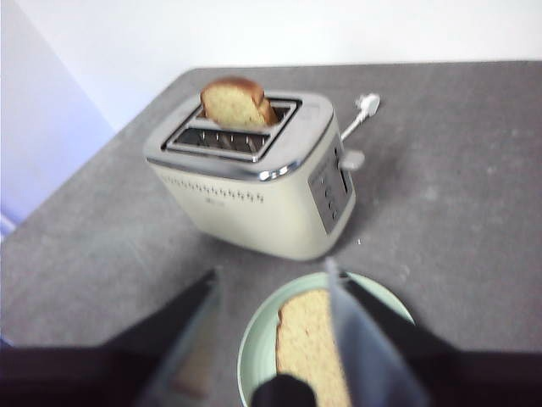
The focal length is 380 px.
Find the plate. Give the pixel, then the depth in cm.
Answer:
(255, 340), 47.0 cm

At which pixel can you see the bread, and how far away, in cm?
(309, 348), 42.6 cm

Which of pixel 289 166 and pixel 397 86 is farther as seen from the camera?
pixel 397 86

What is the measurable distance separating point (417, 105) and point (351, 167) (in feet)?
0.997

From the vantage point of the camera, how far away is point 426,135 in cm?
61.9

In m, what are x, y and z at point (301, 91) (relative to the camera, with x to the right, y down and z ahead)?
(0.053, -0.243, 0.834)

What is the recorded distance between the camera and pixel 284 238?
47.7 cm

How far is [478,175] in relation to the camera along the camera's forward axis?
533 millimetres

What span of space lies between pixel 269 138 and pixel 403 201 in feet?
0.754

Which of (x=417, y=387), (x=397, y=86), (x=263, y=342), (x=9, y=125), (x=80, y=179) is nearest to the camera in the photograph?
(x=417, y=387)

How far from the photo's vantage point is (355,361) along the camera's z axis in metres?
0.105

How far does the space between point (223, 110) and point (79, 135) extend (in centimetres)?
123.9

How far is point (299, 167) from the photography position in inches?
15.84

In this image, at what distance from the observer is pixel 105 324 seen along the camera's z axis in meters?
0.567

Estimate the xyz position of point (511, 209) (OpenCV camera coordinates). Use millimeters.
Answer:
(294, 8, 484)

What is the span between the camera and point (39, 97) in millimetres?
1364

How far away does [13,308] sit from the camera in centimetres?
65.1

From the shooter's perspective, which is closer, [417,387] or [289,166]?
[417,387]

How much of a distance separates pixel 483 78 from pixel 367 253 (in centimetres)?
40.5
